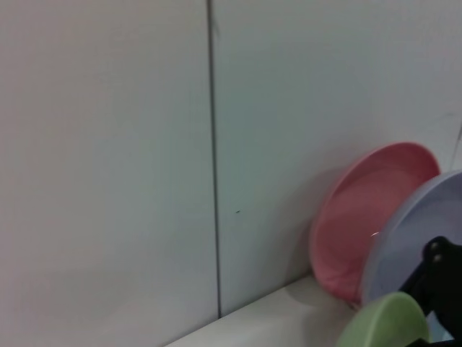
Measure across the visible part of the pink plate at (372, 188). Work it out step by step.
True size ≈ 17.7 cm
Edge pixels: (321, 285), (409, 142)
Size in pixels = √((409 - 321)² + (285 - 142)²) = 168 px
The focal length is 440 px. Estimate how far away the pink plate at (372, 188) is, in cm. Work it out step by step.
Depth = focal length · true size / size in pixels = 440 · 17.7 / 168 = 46.4 cm
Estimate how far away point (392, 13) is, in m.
0.463
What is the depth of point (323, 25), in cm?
42.0
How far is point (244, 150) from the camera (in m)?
0.431
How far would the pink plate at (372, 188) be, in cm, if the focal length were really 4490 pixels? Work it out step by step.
Depth = focal length · true size / size in pixels = 4490 · 17.7 / 168 = 473.1 cm
